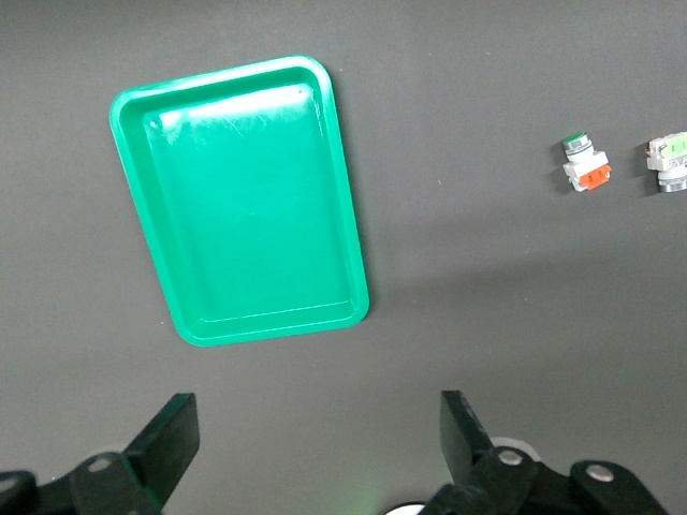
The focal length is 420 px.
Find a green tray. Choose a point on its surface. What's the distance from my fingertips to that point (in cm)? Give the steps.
Where the fingertips would meet: pixel (320, 419), depth ≈ 16.4 cm
Green tray: pixel (232, 152), depth ≈ 51.7 cm
Ahead = object depth - fingertip depth = 51.7 - 16.4 = 35.3 cm
Right of the fingertips ≈ -13.2 cm
Down from the fingertips ≈ -19.8 cm
Straight-line distance = √(ahead² + right² + down²) = √(35.3² + (-13.2)² + (-19.8)²) = 42.6 cm
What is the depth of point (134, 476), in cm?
10.5
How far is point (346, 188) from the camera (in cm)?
49.4
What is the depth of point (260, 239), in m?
0.548
